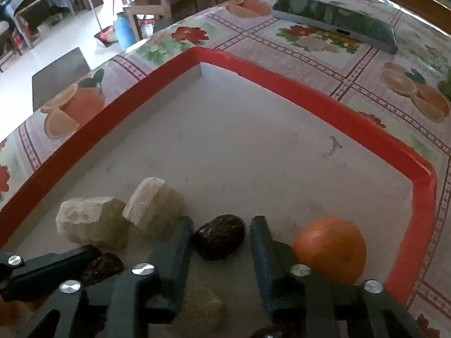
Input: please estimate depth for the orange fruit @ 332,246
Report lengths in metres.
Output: 0.089 m.
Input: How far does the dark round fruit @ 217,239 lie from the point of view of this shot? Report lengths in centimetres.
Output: 11.1 cm.
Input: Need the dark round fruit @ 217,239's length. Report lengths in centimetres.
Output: 2.6 cm.
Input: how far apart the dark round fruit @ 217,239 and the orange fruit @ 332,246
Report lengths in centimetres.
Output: 5.2 cm.
